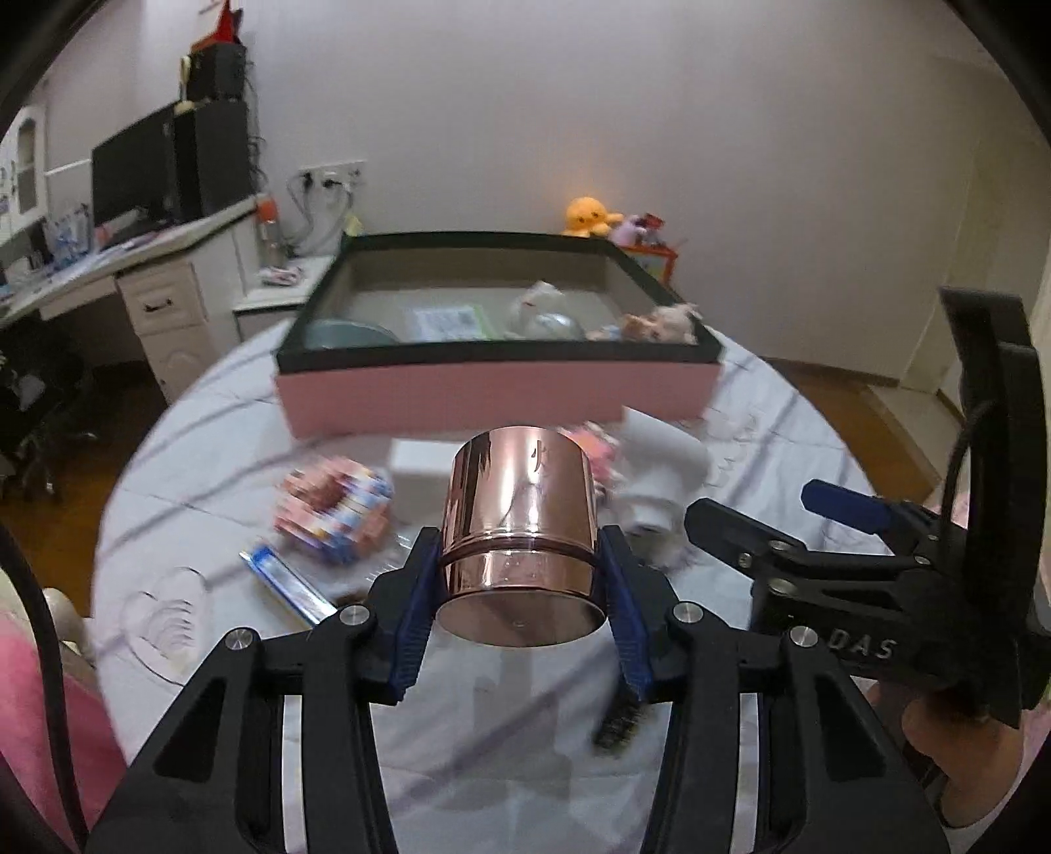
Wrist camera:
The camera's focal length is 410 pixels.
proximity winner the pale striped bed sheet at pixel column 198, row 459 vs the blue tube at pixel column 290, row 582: the blue tube
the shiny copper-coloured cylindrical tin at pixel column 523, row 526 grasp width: 39 mm
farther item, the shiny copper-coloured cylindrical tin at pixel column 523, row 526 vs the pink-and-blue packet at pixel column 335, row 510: the pink-and-blue packet
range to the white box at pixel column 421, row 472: 167 mm
